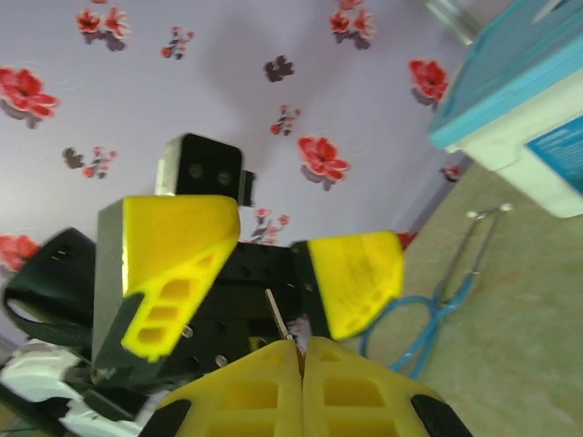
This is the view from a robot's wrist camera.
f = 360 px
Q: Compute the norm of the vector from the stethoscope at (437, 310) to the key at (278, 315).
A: 331 mm
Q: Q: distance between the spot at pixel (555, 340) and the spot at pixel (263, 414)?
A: 357 mm
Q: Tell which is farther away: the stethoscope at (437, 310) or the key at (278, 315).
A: The stethoscope
